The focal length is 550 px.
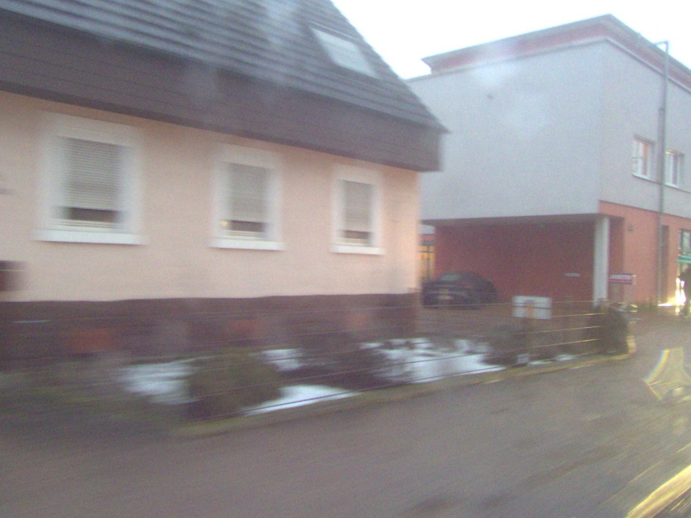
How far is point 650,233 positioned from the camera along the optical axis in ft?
66.1

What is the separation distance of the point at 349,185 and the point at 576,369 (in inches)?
196

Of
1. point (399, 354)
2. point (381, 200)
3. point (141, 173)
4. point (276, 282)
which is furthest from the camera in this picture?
point (381, 200)

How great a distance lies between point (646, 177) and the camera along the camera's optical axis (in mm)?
19693

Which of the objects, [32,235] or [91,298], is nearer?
[32,235]

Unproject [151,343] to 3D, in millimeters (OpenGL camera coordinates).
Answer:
(-2863, -1193, -7793)

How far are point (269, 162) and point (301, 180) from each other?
73cm

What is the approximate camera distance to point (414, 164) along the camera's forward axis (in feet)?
37.6

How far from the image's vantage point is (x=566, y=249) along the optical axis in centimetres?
2120

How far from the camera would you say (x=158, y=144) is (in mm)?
7834

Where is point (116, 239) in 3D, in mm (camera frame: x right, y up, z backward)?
(-3209, 269, -7377)

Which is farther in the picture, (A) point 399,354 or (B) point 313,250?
(B) point 313,250

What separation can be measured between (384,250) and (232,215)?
3597 mm

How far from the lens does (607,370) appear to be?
25.8ft

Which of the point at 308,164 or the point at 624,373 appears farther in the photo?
the point at 308,164

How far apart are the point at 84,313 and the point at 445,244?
18367 mm

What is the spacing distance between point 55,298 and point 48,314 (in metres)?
1.33

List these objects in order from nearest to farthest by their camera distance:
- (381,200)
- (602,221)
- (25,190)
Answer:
(25,190)
(381,200)
(602,221)

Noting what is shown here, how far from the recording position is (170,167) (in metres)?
7.98

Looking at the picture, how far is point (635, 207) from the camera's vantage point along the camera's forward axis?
19.3 metres

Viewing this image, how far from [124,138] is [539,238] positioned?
1767 centimetres

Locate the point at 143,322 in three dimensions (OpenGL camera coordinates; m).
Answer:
(-2.91, -0.87, -7.58)

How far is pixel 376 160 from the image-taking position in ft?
36.1
